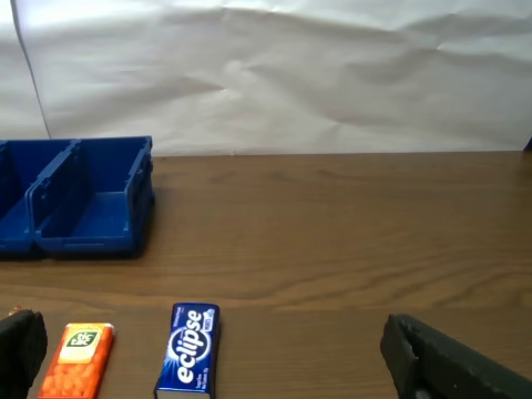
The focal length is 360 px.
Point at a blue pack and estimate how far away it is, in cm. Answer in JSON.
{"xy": [187, 349], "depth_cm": 26.4}
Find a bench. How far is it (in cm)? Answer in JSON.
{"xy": [365, 244], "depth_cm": 40.2}
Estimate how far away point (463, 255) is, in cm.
38.2
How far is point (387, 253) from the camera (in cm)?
38.8
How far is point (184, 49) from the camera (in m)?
0.522
